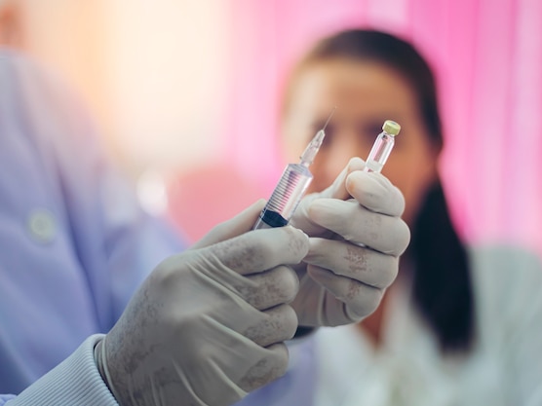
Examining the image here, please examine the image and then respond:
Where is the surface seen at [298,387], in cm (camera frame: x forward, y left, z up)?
(54, -3, -18)

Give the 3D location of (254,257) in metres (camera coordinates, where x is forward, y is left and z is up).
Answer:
(0.38, 0.01, -0.04)

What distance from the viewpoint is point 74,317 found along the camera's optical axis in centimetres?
53

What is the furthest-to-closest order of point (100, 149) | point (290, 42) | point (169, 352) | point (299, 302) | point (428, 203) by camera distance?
point (290, 42), point (428, 203), point (100, 149), point (299, 302), point (169, 352)

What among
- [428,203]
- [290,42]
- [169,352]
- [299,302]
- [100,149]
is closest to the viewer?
[169,352]

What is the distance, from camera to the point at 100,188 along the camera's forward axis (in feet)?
2.05

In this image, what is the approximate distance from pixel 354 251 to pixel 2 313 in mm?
308

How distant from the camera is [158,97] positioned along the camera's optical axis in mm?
1081

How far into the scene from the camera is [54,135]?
610mm

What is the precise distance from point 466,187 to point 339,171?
0.52 meters

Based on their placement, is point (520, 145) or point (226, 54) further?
point (226, 54)

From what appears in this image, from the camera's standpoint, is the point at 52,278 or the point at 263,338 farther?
the point at 52,278

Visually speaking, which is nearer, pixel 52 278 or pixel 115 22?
pixel 52 278

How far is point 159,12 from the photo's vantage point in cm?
102

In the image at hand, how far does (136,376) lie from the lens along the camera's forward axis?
0.39 m

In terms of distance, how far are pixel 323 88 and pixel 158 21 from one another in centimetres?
47

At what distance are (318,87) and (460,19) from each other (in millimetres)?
315

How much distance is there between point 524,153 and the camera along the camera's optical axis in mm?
860

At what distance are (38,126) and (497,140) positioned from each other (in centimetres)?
66

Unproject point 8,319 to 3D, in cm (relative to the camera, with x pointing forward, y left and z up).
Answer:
(49, 23, -10)

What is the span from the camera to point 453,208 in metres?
0.87

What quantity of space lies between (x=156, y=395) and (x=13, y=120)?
0.35 metres

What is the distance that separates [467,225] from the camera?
0.92 meters
